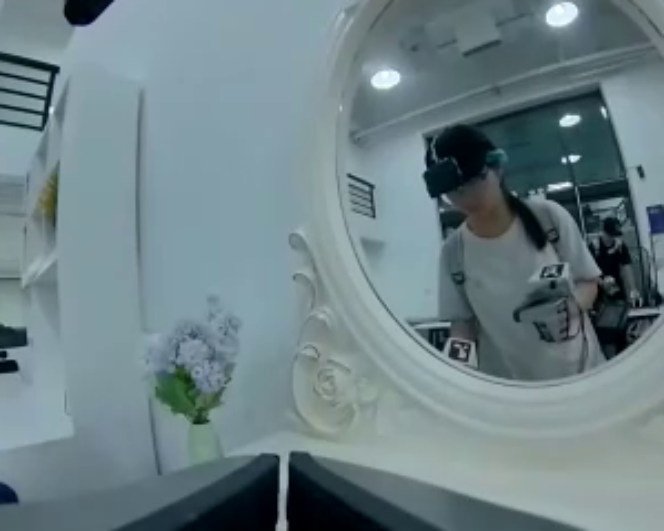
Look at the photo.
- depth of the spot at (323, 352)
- 18.9 in.
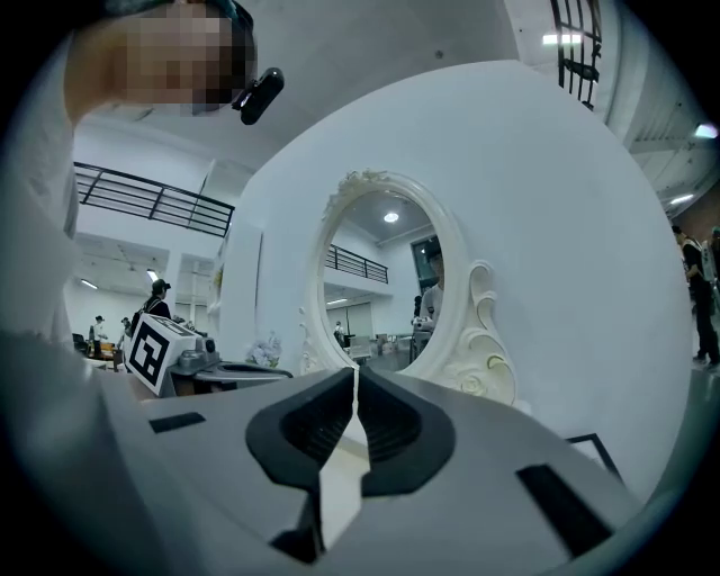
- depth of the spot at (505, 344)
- 9.9 in.
